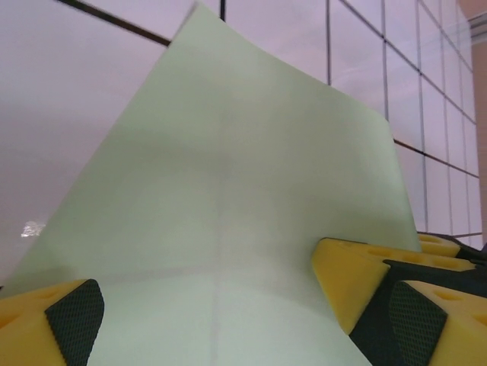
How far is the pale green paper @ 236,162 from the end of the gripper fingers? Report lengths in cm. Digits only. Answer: 7.7
